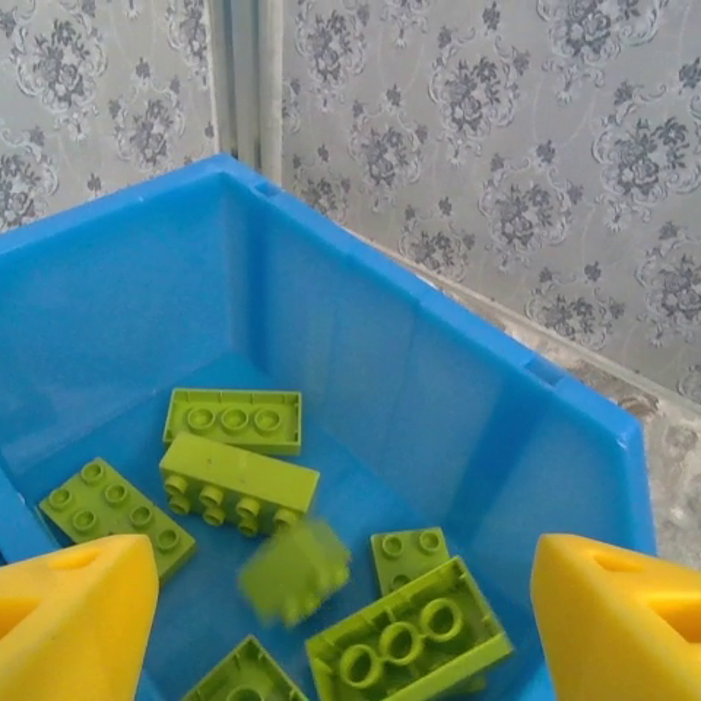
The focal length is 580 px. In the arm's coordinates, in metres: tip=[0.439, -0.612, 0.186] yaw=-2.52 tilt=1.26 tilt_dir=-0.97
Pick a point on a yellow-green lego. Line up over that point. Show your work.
Yellow-green lego: pixel (249, 489)
Where the gripper would land: (329, 650)
Offset right in the picture ~ -0.029 m
Offset up in the picture ~ 0.085 m
Picture right, in the arm's axes = (cos(yaw), sin(yaw)) = (cos(-2.52), sin(-2.52)) = (-0.813, -0.582)
Picture up, in the arm's axes = (-sin(yaw), cos(yaw)) = (0.582, -0.813)
Move = offset right * picture right + offset up * picture up = -0.029 * (-0.813, -0.582) + 0.085 * (0.582, -0.813) = (0.073, -0.052) m
Goal = tip + move = (0.439, -0.612) + (0.073, -0.052) = (0.512, -0.664) m
Distance to move = sqrt(0.073**2 + (-0.052)**2) = 0.090 m
Lined up before moving (within 0.02 m)? 0.090 >= 0.02, so no
